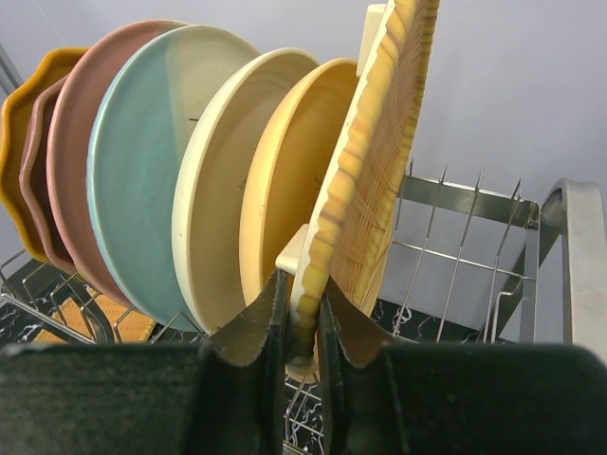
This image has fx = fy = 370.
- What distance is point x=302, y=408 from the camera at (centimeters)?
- That's 55.6 cm.
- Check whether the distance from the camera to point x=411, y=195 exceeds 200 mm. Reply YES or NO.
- YES
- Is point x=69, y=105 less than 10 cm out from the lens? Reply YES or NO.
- NO
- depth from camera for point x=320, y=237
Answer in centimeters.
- Roughly 10.6 cm.
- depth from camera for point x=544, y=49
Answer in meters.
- It's about 0.332 m away.
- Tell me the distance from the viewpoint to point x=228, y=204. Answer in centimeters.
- Somewhere near 22.3 cm.
